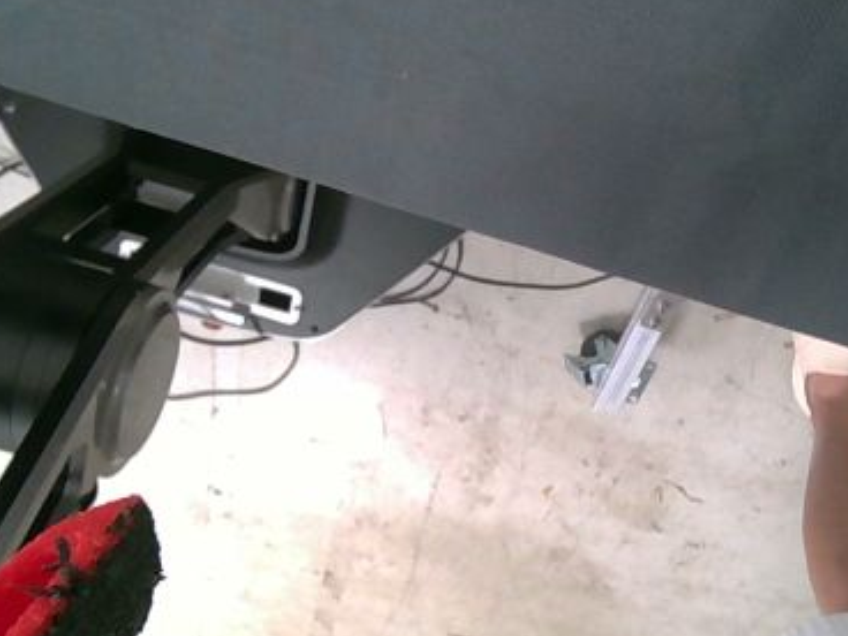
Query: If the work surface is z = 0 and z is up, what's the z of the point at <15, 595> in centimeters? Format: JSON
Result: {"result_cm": 15.8}
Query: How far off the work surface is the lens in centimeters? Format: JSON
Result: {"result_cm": 19.6}
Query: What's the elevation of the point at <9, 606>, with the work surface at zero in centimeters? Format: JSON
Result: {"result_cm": 15.9}
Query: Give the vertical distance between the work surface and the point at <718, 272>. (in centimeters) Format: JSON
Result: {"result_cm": 0.0}
